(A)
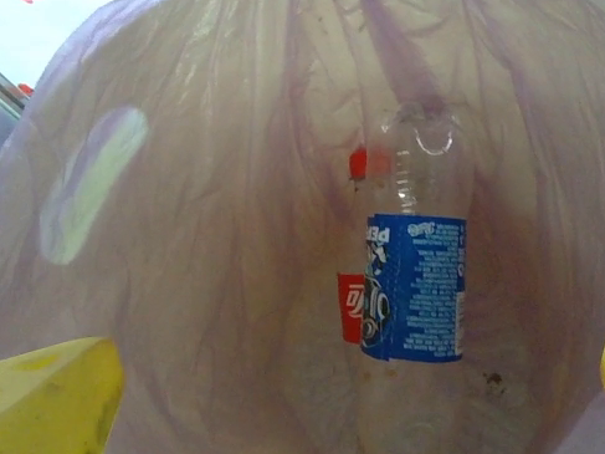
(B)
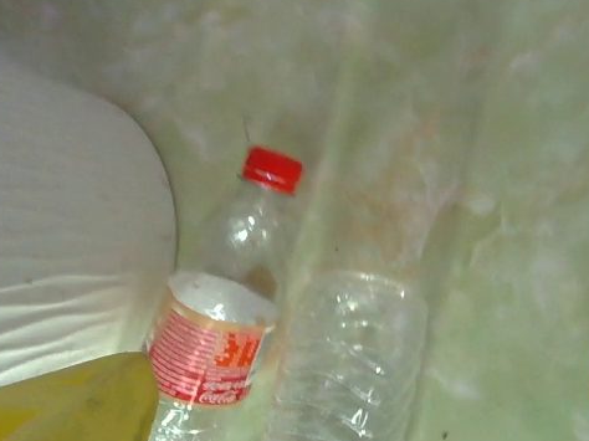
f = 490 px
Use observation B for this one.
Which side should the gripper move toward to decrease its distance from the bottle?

left

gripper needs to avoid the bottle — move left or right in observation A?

left

